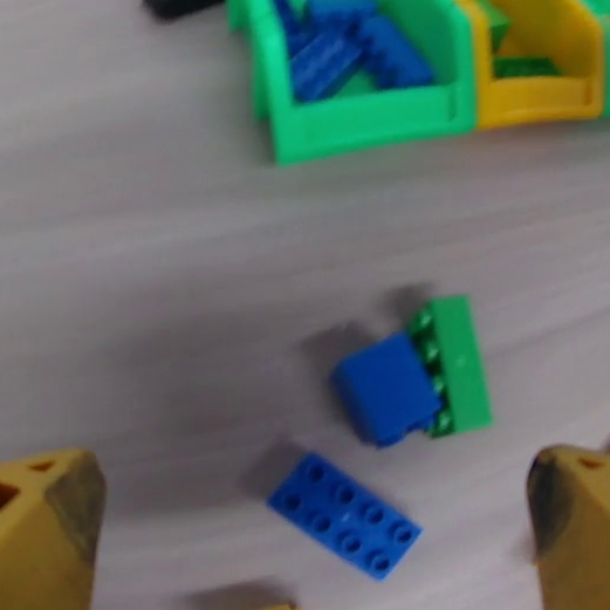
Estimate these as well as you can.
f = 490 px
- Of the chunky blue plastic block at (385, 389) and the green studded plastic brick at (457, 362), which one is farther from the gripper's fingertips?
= green studded plastic brick
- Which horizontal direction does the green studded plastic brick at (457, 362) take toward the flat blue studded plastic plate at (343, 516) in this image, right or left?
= left
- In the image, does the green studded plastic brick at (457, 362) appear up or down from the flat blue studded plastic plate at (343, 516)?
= up
